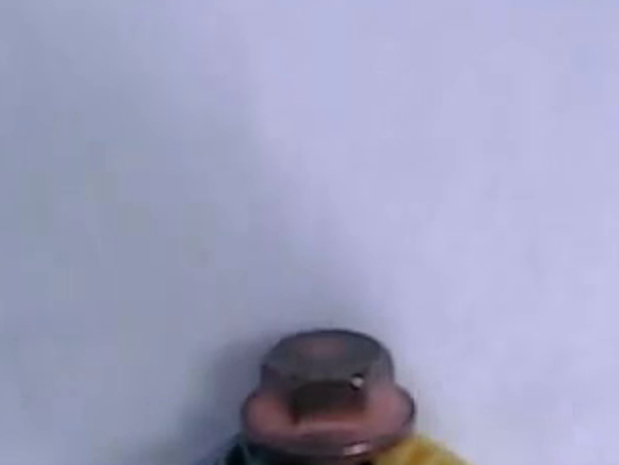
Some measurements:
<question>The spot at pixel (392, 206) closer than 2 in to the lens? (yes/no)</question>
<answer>No</answer>
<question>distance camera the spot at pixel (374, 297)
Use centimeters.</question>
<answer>Around 11.2 cm</answer>
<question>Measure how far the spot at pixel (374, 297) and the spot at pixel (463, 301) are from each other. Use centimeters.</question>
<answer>Around 1.1 cm</answer>
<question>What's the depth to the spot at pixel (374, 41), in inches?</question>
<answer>Around 4.1 in</answer>
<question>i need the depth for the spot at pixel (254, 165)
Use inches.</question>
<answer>Around 4.3 in</answer>
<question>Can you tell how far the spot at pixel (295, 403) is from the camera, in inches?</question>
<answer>Around 4.3 in</answer>
